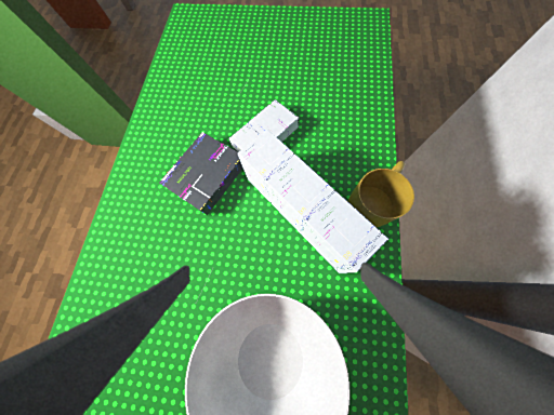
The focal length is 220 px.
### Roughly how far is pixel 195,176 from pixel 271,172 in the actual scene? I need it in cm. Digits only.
14.3

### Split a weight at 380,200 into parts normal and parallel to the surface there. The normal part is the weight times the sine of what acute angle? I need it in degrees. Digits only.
90

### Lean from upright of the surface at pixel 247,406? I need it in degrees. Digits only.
53

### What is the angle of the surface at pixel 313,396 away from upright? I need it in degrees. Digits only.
48

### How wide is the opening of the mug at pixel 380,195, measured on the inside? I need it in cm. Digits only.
7.1

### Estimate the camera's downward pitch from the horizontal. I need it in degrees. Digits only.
72

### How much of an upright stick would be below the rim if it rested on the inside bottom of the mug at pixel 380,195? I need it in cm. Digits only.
6.0

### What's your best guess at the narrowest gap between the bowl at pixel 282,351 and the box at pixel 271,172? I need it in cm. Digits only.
6.5

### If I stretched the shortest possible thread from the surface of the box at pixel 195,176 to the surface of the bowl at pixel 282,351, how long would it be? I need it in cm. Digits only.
14.7

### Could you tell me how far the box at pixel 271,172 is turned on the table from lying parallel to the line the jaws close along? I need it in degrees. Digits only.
48

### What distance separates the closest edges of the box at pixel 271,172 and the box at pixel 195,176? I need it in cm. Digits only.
2.2

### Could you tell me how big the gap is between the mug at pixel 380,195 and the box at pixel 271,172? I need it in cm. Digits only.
2.2

